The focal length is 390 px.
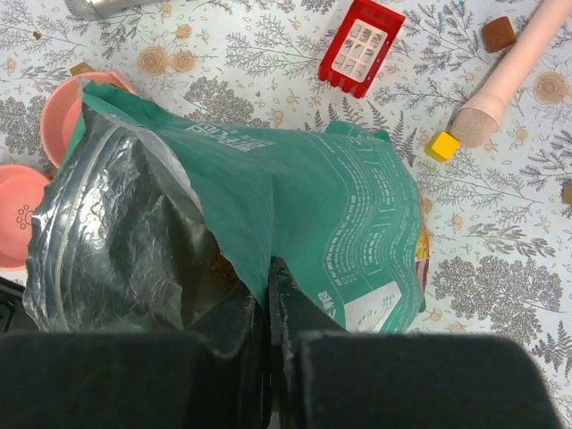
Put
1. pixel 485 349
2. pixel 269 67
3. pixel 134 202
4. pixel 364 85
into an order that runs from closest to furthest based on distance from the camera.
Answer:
pixel 485 349 → pixel 134 202 → pixel 364 85 → pixel 269 67

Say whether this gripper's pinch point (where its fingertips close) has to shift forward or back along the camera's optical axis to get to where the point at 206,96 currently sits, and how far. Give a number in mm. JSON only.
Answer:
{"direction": "forward", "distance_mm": 341}

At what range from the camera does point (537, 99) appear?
0.482m

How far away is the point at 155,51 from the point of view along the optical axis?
0.493 meters

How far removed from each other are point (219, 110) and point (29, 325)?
1.230 ft

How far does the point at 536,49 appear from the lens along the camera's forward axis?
17.77 inches

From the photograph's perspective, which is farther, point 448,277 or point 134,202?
point 448,277

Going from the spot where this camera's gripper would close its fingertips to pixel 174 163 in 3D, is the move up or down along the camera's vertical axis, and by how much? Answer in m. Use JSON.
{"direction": "up", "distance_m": 0.037}

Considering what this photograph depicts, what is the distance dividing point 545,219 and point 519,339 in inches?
5.86

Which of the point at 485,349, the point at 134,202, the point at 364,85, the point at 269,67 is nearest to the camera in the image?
the point at 485,349

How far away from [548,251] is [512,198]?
0.077 metres

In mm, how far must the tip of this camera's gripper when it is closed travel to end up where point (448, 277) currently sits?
393

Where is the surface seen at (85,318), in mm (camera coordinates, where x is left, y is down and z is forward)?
(76, 40, 142)

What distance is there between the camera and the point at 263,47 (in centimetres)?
49.0

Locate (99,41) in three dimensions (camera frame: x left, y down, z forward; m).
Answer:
(0.244, -0.226, 0.495)

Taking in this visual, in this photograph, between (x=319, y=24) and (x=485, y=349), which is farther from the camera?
(x=319, y=24)

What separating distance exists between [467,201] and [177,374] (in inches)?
19.93

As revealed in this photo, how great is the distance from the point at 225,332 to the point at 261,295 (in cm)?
2.7

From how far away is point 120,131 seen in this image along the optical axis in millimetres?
143

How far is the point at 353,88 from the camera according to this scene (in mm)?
472

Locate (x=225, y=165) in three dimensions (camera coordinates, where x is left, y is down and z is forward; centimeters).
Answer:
(2.2, -1.8, 13.9)

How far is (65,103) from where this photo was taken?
1.492 ft

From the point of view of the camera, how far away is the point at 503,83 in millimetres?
447

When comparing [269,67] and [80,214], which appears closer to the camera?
[80,214]

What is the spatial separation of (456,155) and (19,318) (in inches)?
23.46

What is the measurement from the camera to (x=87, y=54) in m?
0.495

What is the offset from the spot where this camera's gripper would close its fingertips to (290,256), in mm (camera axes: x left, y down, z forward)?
(-9, -3, 9)
